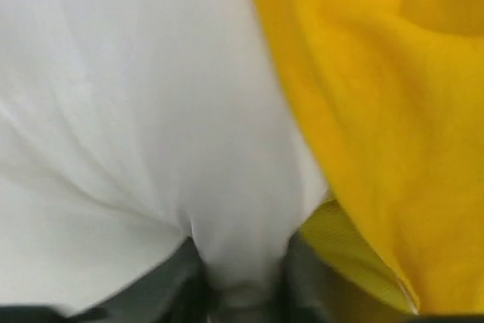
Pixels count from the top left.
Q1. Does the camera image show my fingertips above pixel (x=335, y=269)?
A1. yes

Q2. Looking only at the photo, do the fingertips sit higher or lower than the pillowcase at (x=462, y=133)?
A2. lower

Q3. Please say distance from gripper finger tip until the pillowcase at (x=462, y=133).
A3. ~7.9 centimeters

